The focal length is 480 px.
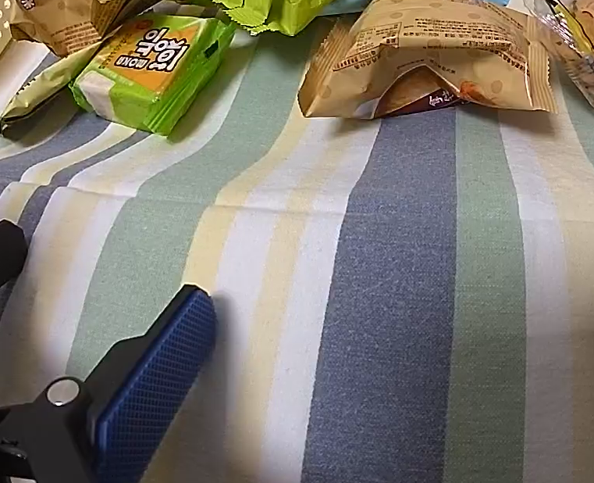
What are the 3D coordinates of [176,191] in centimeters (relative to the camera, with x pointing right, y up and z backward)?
(-4.3, 1.6, -16.6)

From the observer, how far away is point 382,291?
0.126 m

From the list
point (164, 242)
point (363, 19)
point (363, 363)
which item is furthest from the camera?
point (363, 19)

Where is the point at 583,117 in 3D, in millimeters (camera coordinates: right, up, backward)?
(124, 52, -177)

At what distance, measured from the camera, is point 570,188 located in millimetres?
137

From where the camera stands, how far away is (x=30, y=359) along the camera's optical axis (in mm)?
132

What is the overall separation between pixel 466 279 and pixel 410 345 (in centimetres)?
2.4

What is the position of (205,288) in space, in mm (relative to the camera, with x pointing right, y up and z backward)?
(-26, -14, -136)

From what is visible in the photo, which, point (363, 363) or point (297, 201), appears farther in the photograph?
point (297, 201)

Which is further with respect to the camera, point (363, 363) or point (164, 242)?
point (164, 242)

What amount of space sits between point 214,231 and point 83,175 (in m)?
0.081

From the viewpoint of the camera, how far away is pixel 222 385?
0.122m

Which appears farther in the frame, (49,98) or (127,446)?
(49,98)

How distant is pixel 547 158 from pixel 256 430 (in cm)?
13.7

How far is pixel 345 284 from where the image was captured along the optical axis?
0.423ft

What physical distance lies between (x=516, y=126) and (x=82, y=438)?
0.189 meters

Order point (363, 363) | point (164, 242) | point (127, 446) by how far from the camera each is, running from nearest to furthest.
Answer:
point (127, 446) → point (363, 363) → point (164, 242)

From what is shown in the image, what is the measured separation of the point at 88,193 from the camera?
170 mm

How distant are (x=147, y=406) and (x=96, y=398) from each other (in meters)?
0.012

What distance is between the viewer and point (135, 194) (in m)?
0.165

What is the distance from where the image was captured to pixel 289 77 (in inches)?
8.84

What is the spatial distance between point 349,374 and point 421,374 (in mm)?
18

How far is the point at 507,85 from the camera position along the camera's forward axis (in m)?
0.160
